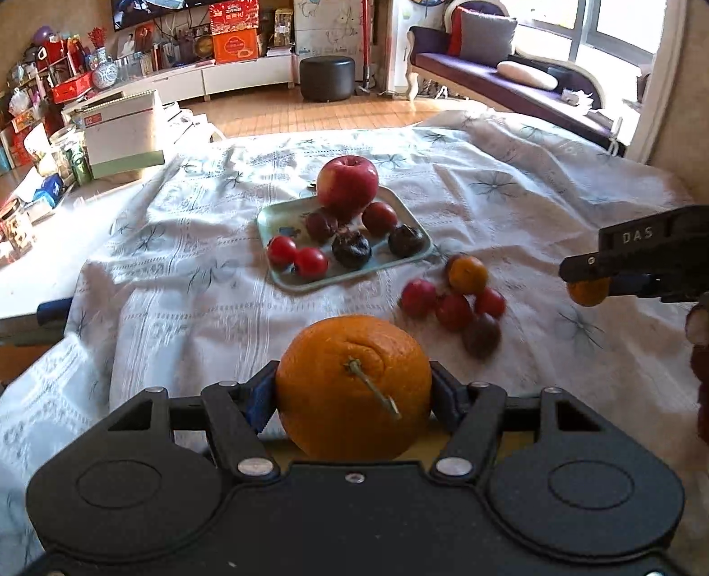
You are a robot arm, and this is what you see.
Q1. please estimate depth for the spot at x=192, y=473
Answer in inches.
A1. 2.1

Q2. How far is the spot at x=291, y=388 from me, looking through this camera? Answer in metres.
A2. 0.114

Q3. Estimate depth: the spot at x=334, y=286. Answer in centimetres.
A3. 34.2

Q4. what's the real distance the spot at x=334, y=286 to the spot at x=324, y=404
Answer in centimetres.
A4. 23.8

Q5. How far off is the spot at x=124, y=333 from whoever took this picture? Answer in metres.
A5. 0.287

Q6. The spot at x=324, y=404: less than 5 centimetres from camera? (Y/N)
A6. N

